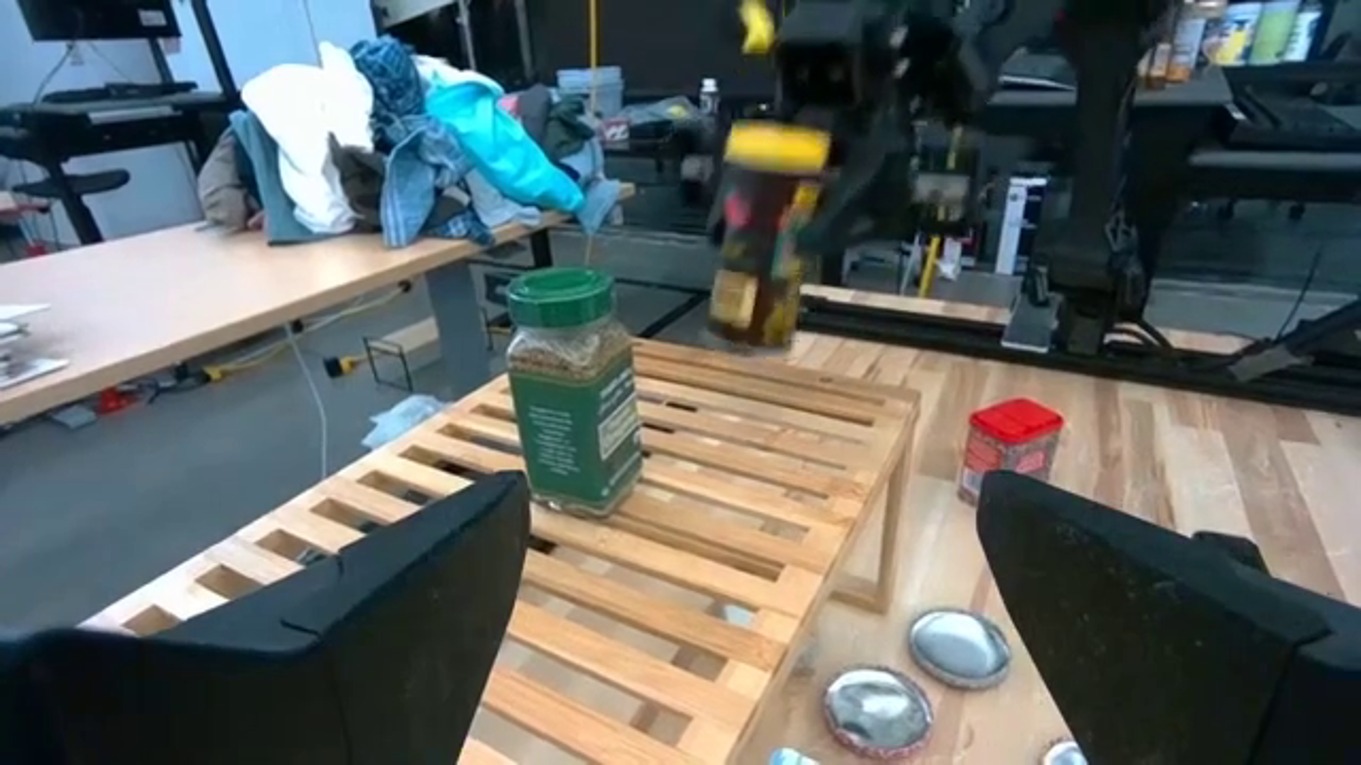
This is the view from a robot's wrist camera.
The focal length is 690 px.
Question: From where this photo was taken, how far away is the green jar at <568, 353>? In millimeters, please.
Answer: About 282 millimeters.

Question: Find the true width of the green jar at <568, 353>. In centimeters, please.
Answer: About 5.3 centimeters.

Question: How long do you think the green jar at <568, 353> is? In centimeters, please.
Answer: About 11.0 centimeters.

